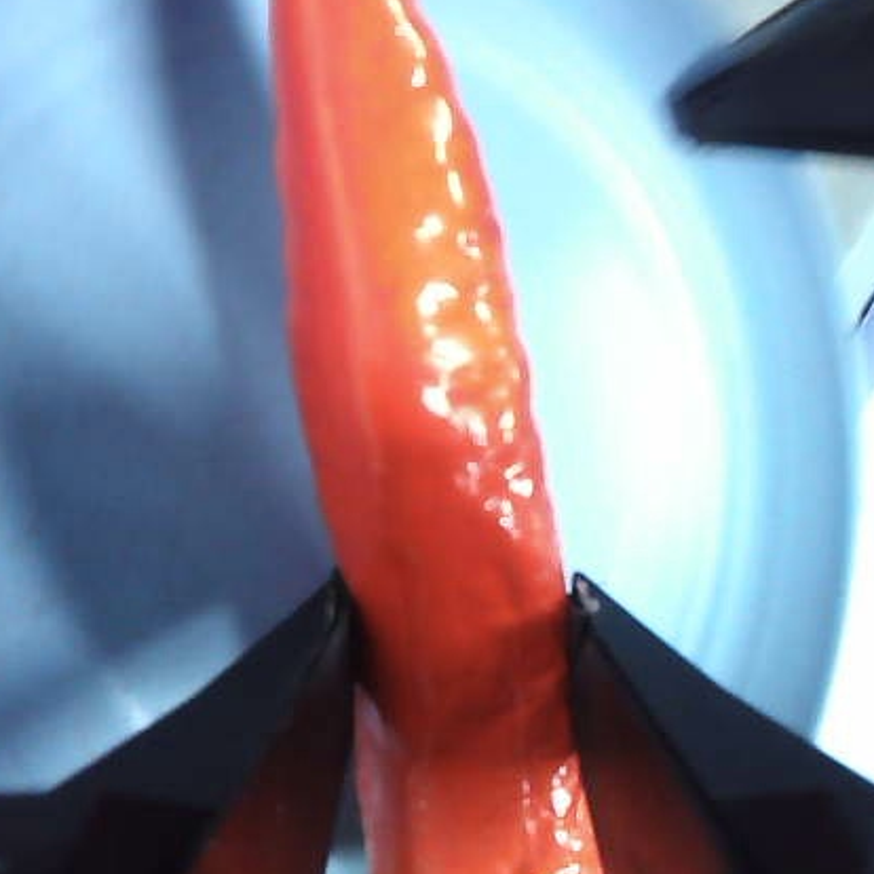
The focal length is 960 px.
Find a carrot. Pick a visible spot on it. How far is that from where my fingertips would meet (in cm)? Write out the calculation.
Where the fingertips would meet: at (460, 606), depth ~ 13.3 cm
Carrot: at (406, 338), depth ~ 11.0 cm
Forward = object depth - fingertip depth = 11.0 - 13.3 = -2.3 cm
Right of the fingertips ~ -0.6 cm
Down from the fingertips ~ -3.5 cm
Straight-line distance = sqrt(forward**2 + right**2 + down**2) = sqrt((-2.3)**2 + (-0.6)**2 + (-3.5)**2) = 4.2 cm
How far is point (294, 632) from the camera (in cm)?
11.1
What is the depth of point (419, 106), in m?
0.112
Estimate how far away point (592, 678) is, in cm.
11.0
